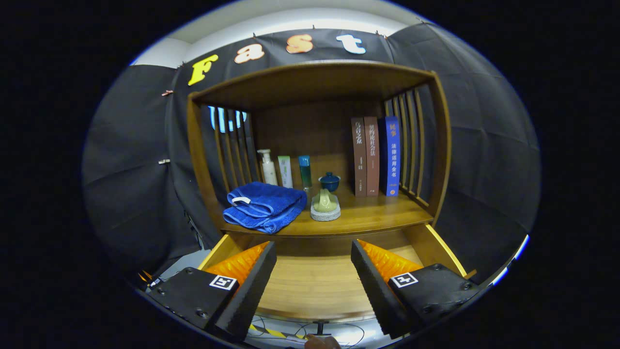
### Does the countertop @ (378, 215) fall at a range of less than 200 mm from the camera? True or false?
False.

### Pick the nearer of the surface at (195, 118) and the surface at (380, 194).
The surface at (195, 118).

### Need the farther of the surface at (330, 136) and the surface at (317, 268) from the camera.
The surface at (330, 136).

### Which one is deeper in the image, the surface at (414, 129) or the surface at (223, 268)?
The surface at (414, 129).

### Depth of the surface at (257, 135) from the viewer? A rough figure will do.
Around 599 mm.

### The countertop @ (378, 215) is how far from the surface at (317, 268)? A rough figure will do.
Around 207 mm.

### What is the direct line distance between the surface at (330, 136) and the surface at (257, 135)? A rough figure will do.
Around 293 mm.

